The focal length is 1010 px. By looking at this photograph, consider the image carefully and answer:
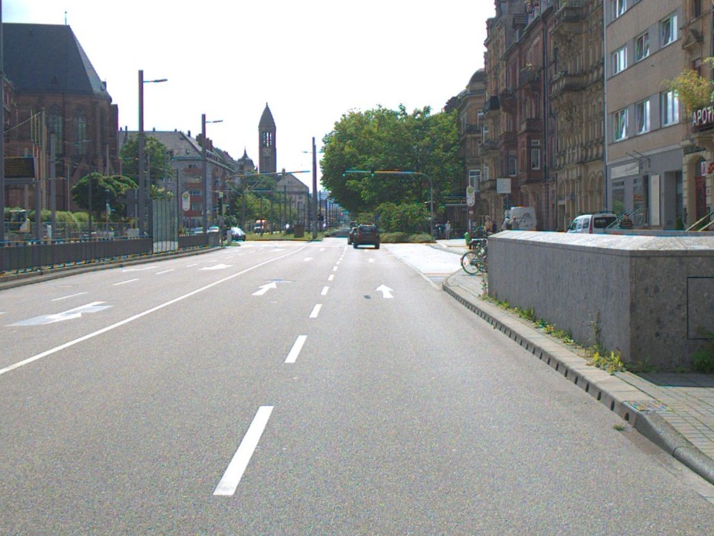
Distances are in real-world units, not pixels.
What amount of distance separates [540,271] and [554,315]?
1.15m

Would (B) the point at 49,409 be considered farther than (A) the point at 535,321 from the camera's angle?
No

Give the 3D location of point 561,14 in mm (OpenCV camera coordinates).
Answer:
(12632, -14951, 61883)

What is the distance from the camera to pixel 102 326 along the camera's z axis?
16029mm

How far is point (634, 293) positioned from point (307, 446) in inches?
182

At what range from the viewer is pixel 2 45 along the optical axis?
30179 millimetres

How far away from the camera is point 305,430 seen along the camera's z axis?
7.99m

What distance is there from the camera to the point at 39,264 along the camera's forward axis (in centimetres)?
3325

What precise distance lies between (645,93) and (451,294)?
2804 centimetres

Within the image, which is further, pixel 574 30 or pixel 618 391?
pixel 574 30

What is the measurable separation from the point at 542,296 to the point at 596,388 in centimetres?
603

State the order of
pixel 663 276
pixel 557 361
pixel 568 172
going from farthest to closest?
pixel 568 172
pixel 557 361
pixel 663 276

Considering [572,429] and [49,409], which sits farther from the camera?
[49,409]

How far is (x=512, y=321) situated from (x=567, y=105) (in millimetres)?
49807

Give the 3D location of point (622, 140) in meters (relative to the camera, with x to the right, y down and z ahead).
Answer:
(13.85, -6.35, 52.47)

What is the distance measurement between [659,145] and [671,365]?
124 ft

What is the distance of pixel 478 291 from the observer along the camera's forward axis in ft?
75.5

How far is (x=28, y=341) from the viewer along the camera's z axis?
1405cm

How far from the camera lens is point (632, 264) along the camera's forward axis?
10545mm

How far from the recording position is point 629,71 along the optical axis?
1997 inches

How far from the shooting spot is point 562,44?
6409cm

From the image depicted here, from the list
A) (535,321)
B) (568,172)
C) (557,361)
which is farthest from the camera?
(568,172)

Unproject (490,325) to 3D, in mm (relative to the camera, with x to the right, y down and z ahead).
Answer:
(2196, 890, 16605)
